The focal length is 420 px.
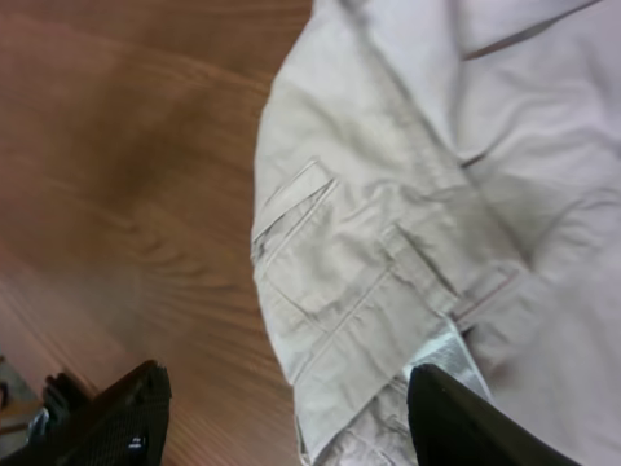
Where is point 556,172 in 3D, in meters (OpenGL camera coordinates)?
(0.130, 0.032, -0.228)

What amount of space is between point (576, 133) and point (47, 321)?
0.540 m

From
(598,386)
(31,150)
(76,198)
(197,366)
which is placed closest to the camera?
(598,386)

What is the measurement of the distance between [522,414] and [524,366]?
0.088 ft

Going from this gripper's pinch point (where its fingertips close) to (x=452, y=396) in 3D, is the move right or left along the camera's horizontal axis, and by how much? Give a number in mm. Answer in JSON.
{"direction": "right", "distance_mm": 31}

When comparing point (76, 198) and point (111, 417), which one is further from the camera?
point (76, 198)

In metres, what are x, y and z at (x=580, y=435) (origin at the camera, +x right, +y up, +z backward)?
(0.139, -0.105, -0.224)

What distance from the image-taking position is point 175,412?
1.217ft

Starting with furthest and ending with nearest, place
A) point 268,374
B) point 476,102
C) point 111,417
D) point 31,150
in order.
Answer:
point 31,150 > point 268,374 > point 476,102 > point 111,417

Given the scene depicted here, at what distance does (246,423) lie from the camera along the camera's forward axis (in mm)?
332

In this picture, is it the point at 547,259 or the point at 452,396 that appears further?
the point at 547,259

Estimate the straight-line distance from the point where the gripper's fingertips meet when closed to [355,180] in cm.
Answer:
15.6

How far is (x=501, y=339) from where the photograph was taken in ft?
0.793

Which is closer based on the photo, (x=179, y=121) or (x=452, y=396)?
(x=452, y=396)

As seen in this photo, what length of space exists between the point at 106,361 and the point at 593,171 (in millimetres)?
439

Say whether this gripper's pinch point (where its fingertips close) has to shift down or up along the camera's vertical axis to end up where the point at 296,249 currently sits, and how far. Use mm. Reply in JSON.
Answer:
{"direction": "up", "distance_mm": 25}

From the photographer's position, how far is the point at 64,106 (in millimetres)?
457

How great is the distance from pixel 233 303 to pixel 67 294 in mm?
242

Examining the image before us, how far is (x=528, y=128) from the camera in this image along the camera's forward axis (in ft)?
0.769

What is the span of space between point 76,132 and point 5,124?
171 millimetres

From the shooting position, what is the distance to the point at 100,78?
42.3 cm

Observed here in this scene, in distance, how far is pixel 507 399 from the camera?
0.240 meters

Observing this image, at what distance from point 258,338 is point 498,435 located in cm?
27.7

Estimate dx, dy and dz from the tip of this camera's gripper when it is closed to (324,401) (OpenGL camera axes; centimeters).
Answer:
(1.3, -6.7, -15.7)

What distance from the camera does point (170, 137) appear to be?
0.372 metres

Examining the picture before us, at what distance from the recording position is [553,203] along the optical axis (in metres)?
0.229

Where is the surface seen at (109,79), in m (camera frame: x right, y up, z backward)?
(-0.206, 0.157, -0.416)
